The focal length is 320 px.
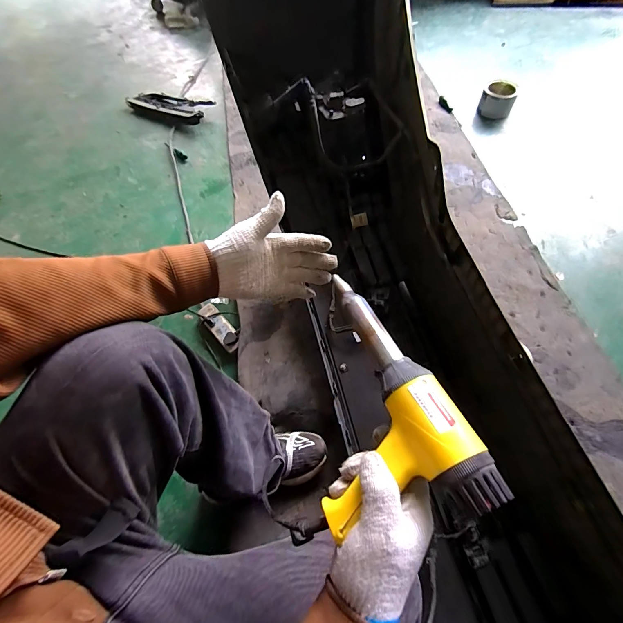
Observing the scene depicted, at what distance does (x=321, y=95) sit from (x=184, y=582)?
39.78 inches

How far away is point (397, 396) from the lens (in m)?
0.324

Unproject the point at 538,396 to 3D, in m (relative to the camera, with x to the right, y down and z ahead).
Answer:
(0.394, 0.148, 0.562)

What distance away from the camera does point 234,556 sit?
0.440 meters

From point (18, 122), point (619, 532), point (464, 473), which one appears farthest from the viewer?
point (18, 122)

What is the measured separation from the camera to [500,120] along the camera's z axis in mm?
1346

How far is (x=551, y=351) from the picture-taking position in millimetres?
831

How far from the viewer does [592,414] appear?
748mm

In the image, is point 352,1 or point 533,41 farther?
point 533,41

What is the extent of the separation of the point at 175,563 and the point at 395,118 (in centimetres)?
100.3

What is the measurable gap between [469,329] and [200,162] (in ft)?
4.061

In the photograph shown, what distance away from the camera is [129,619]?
1.091ft

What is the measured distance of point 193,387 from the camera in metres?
0.420

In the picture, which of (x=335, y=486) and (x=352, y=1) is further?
(x=352, y=1)

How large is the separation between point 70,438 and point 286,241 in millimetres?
332

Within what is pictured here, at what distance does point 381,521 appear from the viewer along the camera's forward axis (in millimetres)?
273

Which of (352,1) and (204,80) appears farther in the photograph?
(204,80)

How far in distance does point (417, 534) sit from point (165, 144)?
165.4 centimetres

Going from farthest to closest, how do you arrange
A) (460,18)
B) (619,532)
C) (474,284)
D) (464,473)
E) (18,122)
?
(460,18)
(18,122)
(474,284)
(619,532)
(464,473)

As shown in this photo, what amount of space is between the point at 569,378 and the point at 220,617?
2.850 ft

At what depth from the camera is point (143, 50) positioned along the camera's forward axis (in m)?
1.996

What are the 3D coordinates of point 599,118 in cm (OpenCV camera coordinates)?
(123.7, -82.9, 139.3)

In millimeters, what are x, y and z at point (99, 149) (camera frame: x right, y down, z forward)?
(-972, -745, 1485)
